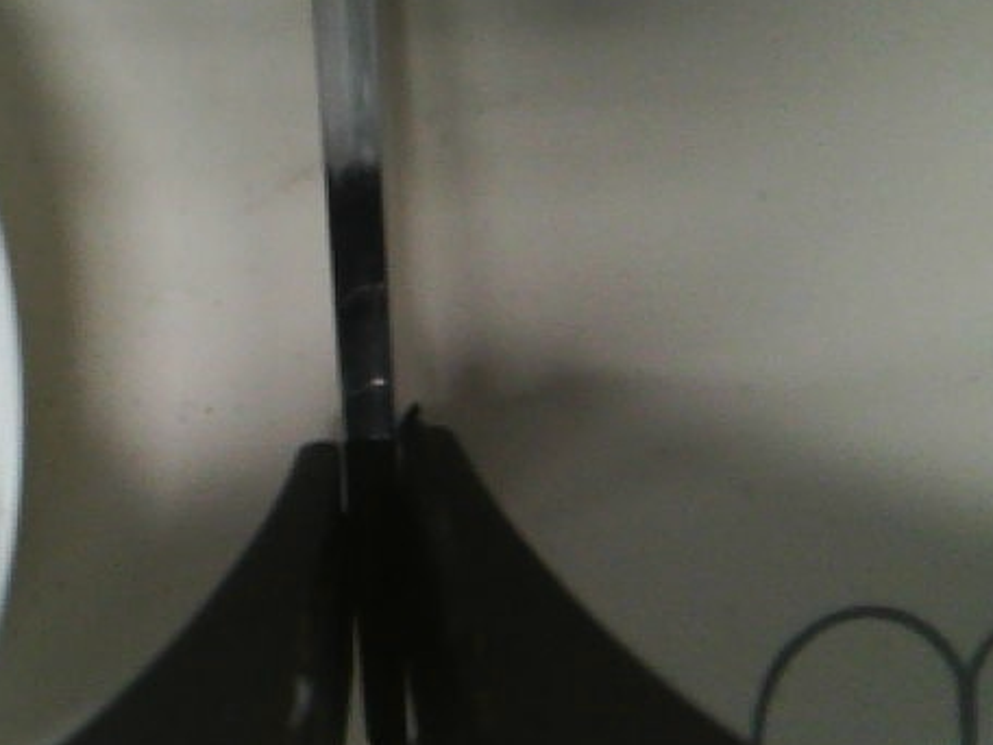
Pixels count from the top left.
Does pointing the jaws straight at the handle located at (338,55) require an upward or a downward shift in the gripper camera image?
up
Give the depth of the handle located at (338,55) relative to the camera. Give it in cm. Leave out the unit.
13
